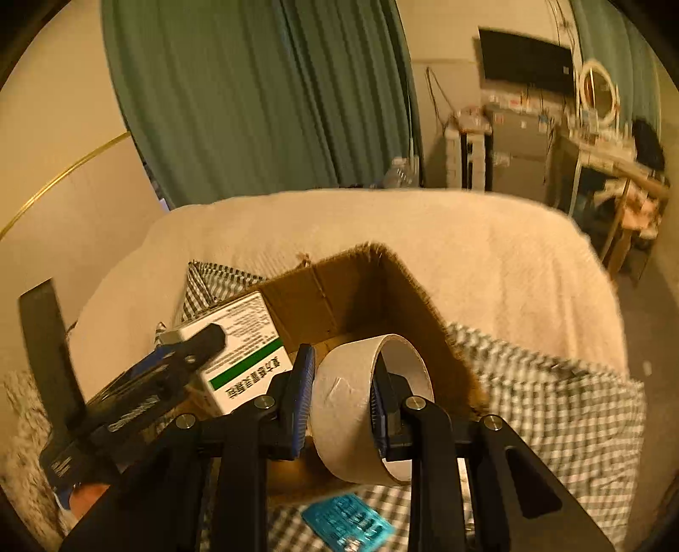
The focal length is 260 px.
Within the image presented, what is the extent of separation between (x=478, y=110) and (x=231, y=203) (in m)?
1.774

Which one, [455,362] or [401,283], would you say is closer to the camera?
[455,362]

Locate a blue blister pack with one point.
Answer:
(348,527)

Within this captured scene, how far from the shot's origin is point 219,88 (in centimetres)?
108.4

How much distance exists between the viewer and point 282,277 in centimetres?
29.9

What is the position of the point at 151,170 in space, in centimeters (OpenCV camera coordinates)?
(-86.3, -52.3, 88.7)

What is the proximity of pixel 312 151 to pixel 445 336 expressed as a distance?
7.610 feet

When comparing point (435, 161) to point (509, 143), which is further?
point (435, 161)

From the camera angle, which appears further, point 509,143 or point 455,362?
point 509,143

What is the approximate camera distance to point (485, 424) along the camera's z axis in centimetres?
6.3

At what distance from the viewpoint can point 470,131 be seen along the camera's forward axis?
51.10 inches

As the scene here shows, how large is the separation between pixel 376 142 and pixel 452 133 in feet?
2.790

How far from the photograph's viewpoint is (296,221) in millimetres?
572

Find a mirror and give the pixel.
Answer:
[599,94]

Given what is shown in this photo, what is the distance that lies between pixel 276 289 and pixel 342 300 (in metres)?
0.089

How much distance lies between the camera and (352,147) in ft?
7.086

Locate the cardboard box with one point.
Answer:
(340,293)

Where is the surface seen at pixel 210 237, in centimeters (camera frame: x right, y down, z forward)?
(-35.6, -12.8, 65.3)

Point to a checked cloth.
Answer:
(552, 408)

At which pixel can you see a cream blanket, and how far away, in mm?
[467, 246], 412 mm

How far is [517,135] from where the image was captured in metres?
1.165

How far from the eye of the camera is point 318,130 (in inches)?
81.63
